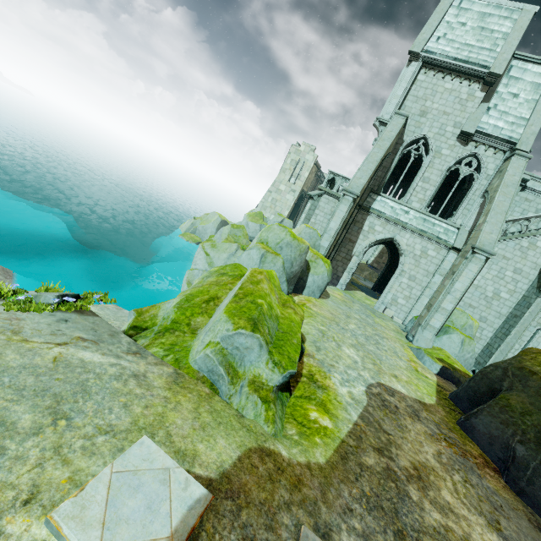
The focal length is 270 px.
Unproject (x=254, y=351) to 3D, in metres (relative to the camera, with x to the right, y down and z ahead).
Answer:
(-0.31, 1.53, 5.12)

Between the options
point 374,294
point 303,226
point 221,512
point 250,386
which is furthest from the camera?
point 374,294

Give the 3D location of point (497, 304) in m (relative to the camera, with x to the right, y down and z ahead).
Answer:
(14.76, 2.23, 17.59)

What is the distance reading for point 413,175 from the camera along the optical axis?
88.3ft

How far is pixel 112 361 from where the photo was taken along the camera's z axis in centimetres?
409

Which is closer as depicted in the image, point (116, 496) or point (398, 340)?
point (116, 496)

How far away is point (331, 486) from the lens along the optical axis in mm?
3957

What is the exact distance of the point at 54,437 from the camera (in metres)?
2.77

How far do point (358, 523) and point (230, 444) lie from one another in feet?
6.58

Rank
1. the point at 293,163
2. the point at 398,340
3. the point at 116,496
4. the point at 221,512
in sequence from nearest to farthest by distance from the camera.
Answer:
the point at 116,496, the point at 221,512, the point at 398,340, the point at 293,163

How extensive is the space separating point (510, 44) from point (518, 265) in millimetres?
13329

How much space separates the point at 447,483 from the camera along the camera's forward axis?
522 centimetres

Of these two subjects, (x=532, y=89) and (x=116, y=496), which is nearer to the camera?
(x=116, y=496)

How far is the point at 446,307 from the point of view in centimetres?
1367

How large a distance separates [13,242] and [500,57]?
37079 millimetres

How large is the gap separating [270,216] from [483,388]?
39.4 m

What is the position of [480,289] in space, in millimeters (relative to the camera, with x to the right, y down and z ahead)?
(13857, 1255, 17844)

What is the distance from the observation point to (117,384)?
3.70 metres

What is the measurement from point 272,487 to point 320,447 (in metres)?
1.47

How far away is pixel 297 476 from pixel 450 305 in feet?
43.2

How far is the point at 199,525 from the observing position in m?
2.64

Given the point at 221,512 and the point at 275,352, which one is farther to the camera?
the point at 275,352

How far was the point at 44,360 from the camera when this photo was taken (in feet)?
11.8
